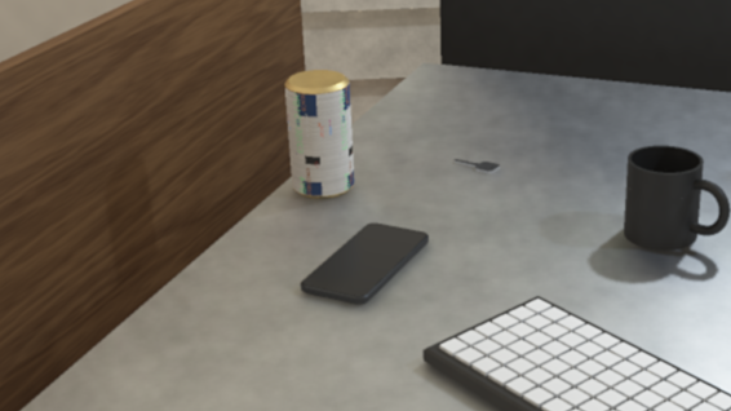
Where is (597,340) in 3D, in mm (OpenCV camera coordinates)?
(185, 108, 953)

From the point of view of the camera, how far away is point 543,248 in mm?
1139

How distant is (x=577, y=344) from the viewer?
95.0 centimetres

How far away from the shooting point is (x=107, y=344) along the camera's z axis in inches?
40.01

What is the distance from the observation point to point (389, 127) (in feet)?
4.733

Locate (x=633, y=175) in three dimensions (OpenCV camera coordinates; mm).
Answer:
(250, -28, 1115)

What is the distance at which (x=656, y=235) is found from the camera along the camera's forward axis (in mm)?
1120

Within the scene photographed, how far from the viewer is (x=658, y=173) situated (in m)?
1.094

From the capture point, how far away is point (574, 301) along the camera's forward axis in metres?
1.045

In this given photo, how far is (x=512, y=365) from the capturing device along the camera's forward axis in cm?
92.7

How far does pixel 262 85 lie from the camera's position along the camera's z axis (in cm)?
163.7

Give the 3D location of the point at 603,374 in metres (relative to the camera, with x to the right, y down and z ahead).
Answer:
(0.182, 0.128, 0.909)
